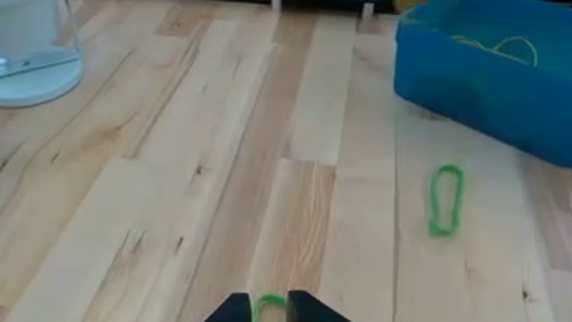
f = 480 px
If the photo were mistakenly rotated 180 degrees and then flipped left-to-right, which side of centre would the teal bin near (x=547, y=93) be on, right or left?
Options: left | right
right
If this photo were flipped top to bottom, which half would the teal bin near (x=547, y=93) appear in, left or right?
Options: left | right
right
